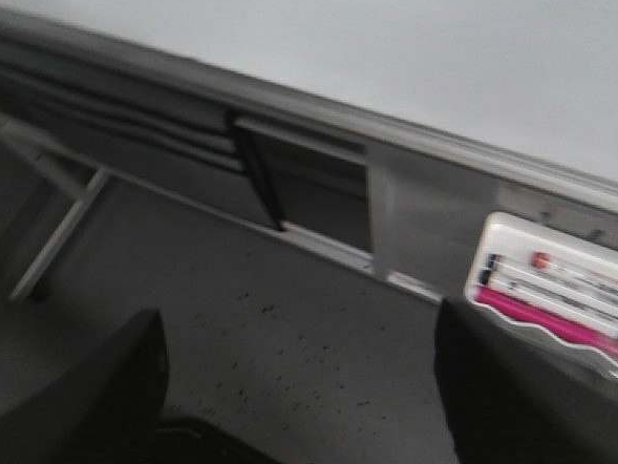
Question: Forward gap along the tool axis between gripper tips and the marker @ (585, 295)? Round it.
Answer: Approximately 26 centimetres.

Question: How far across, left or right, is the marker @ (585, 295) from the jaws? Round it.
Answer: 23 centimetres to the right, more or less.

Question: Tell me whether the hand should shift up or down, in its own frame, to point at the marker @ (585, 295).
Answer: It's down.

